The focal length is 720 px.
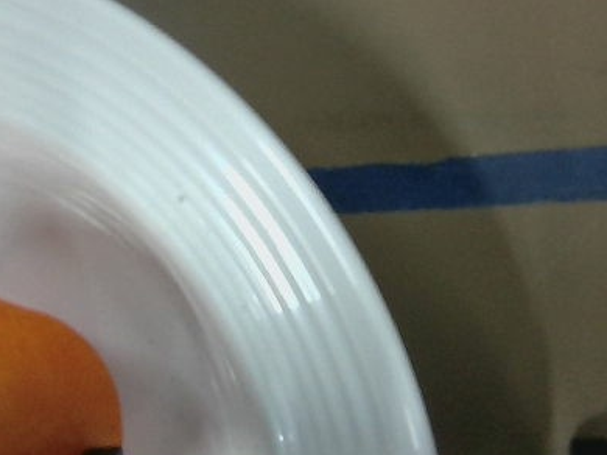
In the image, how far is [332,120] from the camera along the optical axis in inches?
5.75

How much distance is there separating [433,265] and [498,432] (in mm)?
35

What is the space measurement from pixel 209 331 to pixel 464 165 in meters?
0.06

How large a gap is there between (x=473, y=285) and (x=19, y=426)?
0.288ft

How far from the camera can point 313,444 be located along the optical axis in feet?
0.43

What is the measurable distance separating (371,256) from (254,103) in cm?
4.0

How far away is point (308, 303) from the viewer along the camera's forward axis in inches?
4.81

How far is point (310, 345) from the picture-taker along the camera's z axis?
0.12m

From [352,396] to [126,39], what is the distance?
0.07m

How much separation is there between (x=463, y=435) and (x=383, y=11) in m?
0.09

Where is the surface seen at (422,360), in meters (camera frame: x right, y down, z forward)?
(0.024, 0.027, 0.149)

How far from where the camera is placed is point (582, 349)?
139mm

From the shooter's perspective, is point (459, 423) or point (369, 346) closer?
point (369, 346)

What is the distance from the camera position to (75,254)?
0.16m

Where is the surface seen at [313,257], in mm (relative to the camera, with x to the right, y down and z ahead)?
(2, 5, 119)

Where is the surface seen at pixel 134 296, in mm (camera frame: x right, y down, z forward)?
(-37, 15, 157)

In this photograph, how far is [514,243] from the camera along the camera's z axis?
13.9 centimetres

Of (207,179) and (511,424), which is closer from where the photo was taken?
(207,179)

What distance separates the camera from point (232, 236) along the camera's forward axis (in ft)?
0.41

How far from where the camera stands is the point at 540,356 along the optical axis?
0.463 feet
